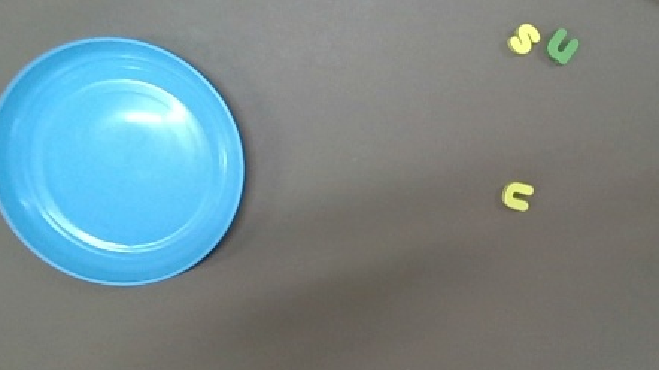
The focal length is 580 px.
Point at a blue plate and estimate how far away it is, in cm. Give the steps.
Location: (115, 145)
Edges: (115, 39), (115, 284)
Size in pixels = 284 − 39 = 245 px
True size ≈ 19.8 cm
Distance from the camera = focal length × true size ÷ size in pixels = 580 × 19.8 ÷ 245 = 46.9 cm
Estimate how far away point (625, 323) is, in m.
0.546
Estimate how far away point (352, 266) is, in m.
0.513
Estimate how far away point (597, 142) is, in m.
0.512
